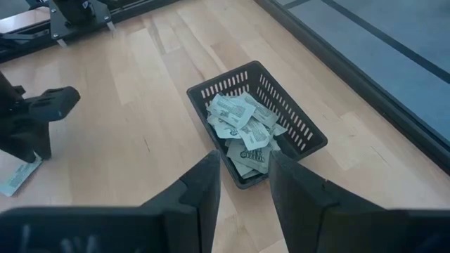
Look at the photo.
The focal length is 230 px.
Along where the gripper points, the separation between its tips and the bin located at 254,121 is 182 millimetres.
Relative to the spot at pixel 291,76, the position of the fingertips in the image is lower.
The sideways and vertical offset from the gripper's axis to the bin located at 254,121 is 28 millimetres right and 41 millimetres down.
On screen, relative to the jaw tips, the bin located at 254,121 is higher.
